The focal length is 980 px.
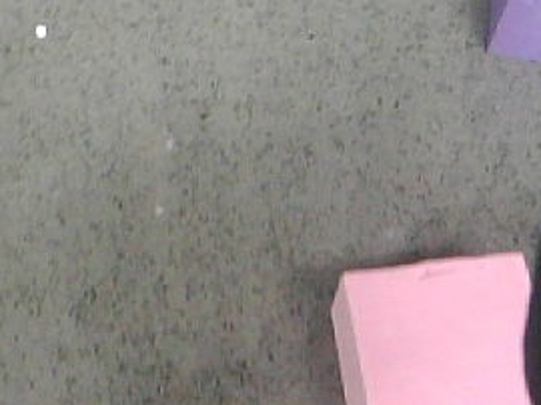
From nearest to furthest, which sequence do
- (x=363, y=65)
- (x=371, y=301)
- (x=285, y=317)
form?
(x=371, y=301)
(x=285, y=317)
(x=363, y=65)

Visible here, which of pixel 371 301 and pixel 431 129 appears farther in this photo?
pixel 431 129

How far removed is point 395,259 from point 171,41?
0.444 feet

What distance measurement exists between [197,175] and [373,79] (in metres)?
0.088

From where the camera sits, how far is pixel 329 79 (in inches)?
16.85

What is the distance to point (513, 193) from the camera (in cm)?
41.3

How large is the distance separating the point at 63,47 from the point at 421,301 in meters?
0.198

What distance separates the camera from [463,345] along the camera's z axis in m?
0.334

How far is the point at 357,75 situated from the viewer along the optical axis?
42.8cm

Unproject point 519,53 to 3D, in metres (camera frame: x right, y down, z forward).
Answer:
(0.107, -0.064, 0.426)

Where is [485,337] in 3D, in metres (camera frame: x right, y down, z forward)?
(0.069, 0.042, 0.335)

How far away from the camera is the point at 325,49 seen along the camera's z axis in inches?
17.03

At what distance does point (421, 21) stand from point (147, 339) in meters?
0.182

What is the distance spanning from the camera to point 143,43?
17.02 inches

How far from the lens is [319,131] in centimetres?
42.0

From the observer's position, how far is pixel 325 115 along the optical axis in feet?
1.387

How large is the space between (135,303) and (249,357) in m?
0.049

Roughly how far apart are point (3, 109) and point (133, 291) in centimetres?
10.0

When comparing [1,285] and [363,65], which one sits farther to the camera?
[363,65]

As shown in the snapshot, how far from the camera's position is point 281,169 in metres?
0.415

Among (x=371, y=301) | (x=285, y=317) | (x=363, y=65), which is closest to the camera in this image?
(x=371, y=301)

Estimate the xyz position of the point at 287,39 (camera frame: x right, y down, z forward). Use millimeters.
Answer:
(8, -72, 434)
